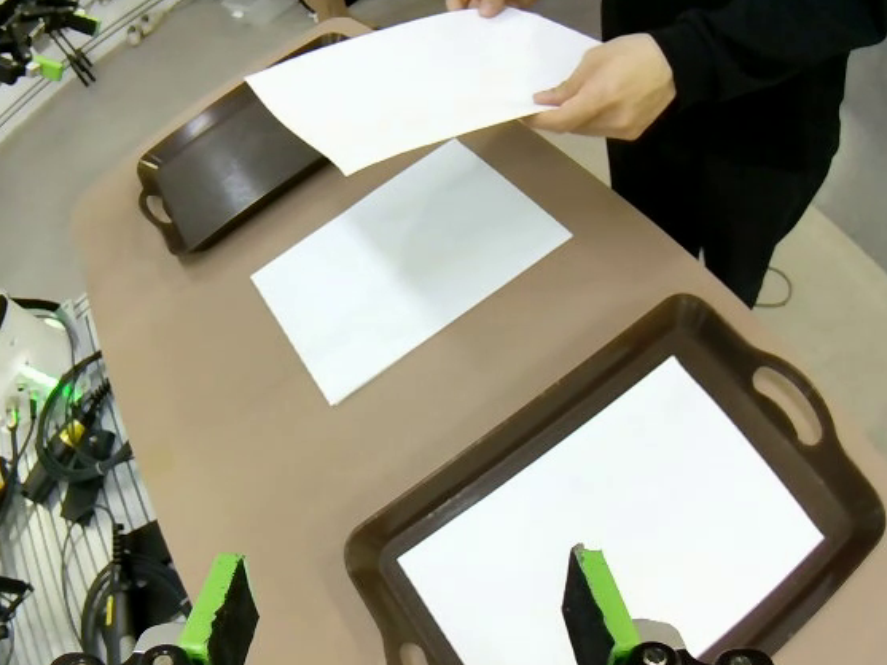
Question: What is the longest measurement of the sheet @ (387, 274)? A rough figure will do.
Answer: 30cm, roughly.

Question: Nearer to camera: the sheet @ (387, 274), or the white paper @ (660, 484)?
Answer: Going with the white paper.

Question: Estimate how far from the lens the tray @ (765, 396) is. A rough figure will do.
Answer: The tray @ (765, 396) sits about 43cm away.

